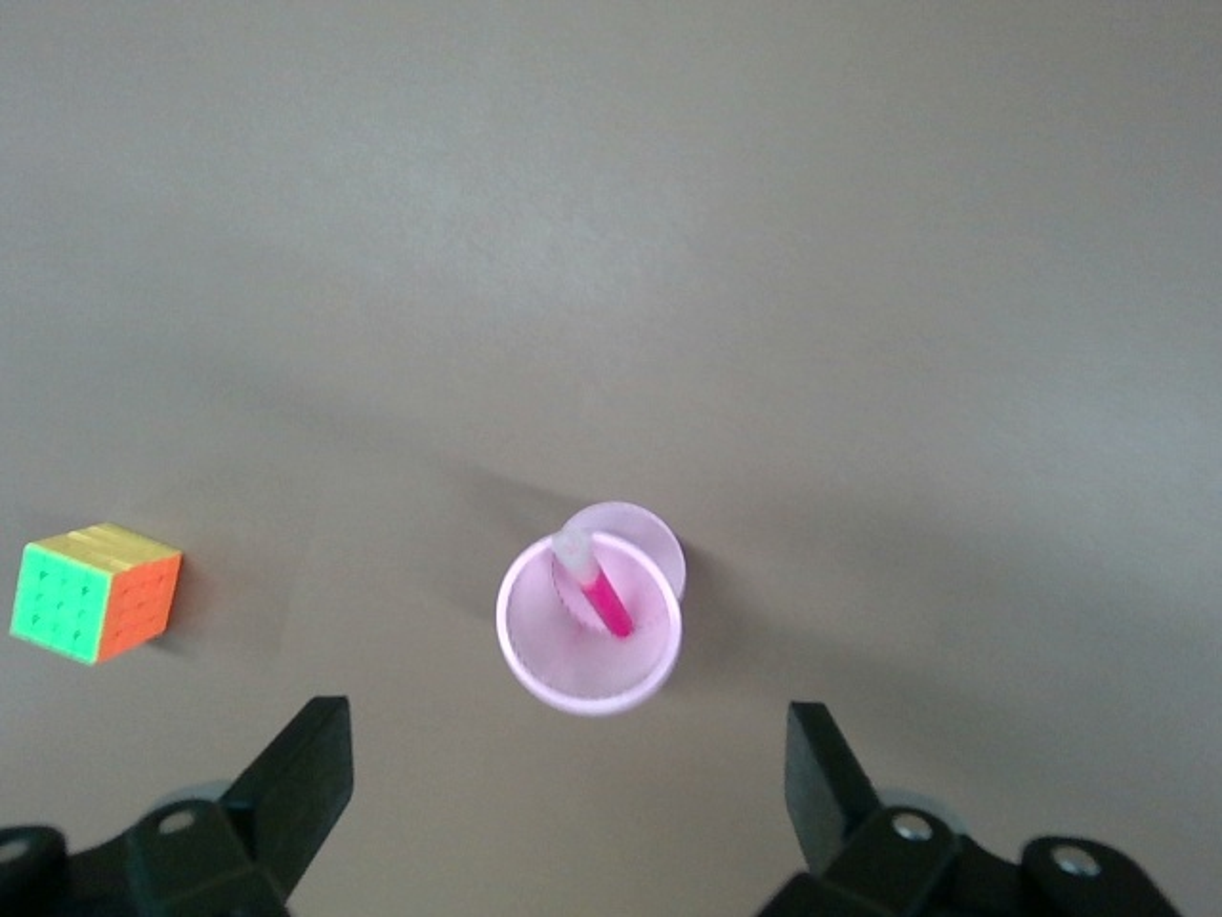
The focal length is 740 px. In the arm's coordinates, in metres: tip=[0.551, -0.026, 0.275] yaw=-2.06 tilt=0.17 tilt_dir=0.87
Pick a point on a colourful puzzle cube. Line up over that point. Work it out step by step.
Colourful puzzle cube: at (96, 595)
Spot straight below the gripper: (659, 580)
Gap right in the picture ≈ -0.343 m
Gap up in the picture ≈ -0.025 m
Picture right, in the arm's axes = (cos(yaw), sin(yaw)) = (cos(-2.06), sin(-2.06)) = (-0.470, -0.883)
Picture up, in the arm's axes = (-sin(yaw), cos(yaw)) = (0.883, -0.470)
Move = gap right × picture right + gap up × picture up = -0.343 × (-0.470, -0.883) + (-0.025) × (0.883, -0.470) = (0.139, 0.315) m
Target = tip + move = (0.551, -0.026) + (0.139, 0.315) = (0.690, 0.289) m
Length of the move = √(0.139² + 0.315²) = 0.344 m
Lined up before the move (within 0.02 m)? 0.344 ≥ 0.02, so no
